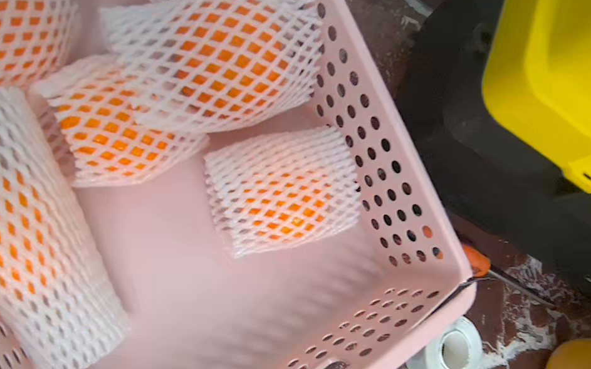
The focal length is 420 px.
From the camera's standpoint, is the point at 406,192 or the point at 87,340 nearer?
the point at 87,340

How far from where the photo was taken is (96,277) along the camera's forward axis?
22.4cm

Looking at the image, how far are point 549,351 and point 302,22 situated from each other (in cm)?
35.0

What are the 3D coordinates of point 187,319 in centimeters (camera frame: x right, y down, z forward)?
(-7.3, 8.5, 26.9)

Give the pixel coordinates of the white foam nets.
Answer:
[22,238]

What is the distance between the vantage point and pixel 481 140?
0.247 meters

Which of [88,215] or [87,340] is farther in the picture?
[88,215]

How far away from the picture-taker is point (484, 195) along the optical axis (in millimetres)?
321

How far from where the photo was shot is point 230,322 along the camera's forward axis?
27.9 centimetres

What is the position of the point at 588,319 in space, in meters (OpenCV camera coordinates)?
(0.284, 0.125, 0.414)

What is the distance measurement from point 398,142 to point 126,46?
0.166 m

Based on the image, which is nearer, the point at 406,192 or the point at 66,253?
the point at 66,253

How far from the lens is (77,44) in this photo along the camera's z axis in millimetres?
285

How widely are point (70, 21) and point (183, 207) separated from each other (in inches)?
4.76

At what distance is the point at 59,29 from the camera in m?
0.241

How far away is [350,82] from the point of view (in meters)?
0.285

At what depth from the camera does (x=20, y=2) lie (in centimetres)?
21.7

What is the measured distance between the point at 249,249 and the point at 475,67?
159mm
